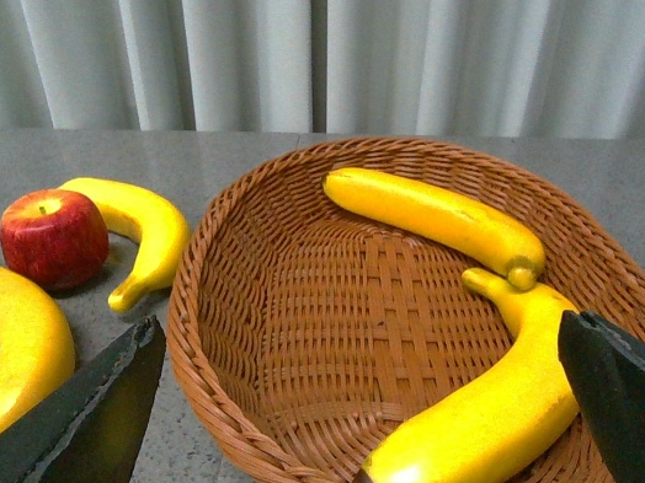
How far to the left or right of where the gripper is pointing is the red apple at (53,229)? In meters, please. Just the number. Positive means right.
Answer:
-0.183
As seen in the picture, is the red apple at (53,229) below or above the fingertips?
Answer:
Above.
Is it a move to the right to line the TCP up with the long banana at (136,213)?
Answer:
No.
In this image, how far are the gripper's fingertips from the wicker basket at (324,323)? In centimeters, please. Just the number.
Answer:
22.2
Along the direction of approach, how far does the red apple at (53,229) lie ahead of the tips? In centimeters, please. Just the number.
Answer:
20.9
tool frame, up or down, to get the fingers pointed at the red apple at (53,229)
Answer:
down
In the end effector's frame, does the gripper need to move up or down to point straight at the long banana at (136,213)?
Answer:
down
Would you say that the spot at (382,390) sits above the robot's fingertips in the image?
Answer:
No.
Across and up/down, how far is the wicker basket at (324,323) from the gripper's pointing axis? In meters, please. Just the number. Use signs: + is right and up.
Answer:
0.003, -0.150
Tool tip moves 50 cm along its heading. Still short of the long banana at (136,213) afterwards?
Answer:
No.
